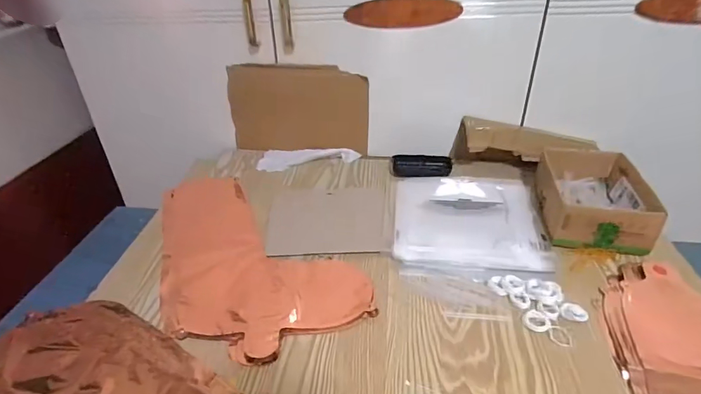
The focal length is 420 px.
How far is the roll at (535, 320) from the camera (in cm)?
48.2
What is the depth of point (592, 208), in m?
0.59
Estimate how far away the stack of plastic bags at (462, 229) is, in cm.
65.4
